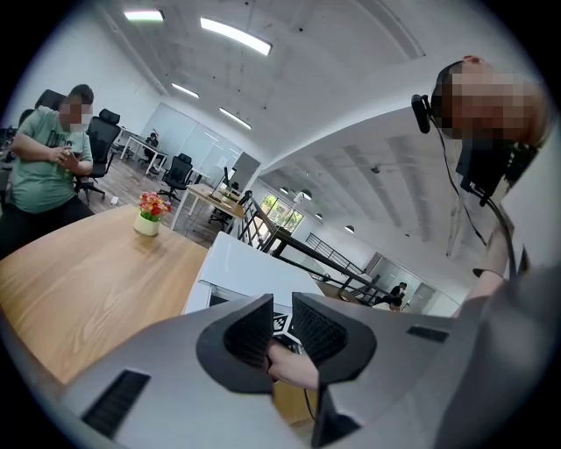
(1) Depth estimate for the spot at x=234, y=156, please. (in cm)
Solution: roughly 460.7 centimeters
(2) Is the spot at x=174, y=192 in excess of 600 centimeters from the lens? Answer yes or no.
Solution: no
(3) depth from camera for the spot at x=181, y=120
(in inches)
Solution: roughly 130.9 inches
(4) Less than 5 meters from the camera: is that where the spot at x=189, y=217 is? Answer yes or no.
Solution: yes
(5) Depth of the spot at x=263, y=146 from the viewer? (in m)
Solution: roughly 4.629 meters
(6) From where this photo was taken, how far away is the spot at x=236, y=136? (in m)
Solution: roughly 4.186 meters
